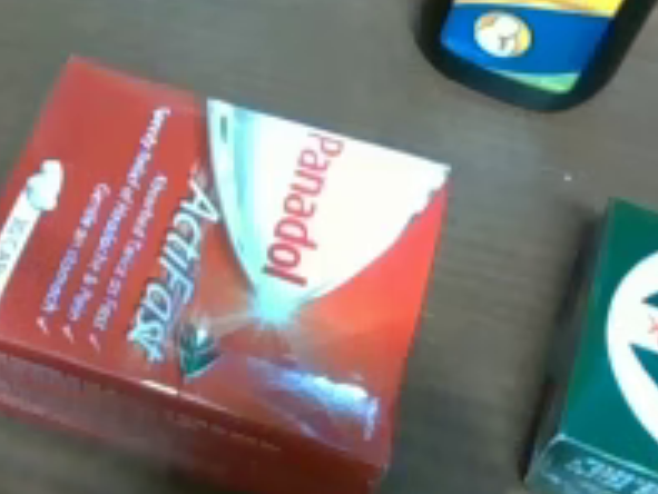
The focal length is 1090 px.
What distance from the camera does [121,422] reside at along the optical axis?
207 millimetres

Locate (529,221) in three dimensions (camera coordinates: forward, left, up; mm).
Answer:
(269, -47, 6)

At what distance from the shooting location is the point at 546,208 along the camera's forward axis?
272 millimetres

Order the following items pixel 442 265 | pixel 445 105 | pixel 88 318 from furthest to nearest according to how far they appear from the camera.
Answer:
pixel 445 105, pixel 442 265, pixel 88 318

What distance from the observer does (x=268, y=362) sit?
201 millimetres

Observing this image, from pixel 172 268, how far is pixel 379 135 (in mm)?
87

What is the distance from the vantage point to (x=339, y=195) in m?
0.223

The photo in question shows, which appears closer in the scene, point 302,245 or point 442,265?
point 302,245

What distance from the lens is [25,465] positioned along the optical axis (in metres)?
0.212

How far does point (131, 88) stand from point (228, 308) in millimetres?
57

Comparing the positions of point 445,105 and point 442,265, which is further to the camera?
point 445,105

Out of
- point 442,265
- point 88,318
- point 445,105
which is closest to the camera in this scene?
point 88,318

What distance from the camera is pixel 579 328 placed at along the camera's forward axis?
0.741 feet

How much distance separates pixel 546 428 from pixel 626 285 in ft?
0.113

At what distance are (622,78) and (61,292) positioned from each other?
0.567ft

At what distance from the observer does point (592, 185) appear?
279mm

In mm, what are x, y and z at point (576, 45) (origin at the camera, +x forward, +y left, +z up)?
(268, -59, 49)

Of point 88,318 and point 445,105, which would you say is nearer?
point 88,318

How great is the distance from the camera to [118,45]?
277mm

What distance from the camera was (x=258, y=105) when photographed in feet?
0.898

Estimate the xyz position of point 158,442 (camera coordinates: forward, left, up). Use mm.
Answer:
(210, 33, -38)

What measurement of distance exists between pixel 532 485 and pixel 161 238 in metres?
0.091

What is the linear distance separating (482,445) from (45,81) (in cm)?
13.6
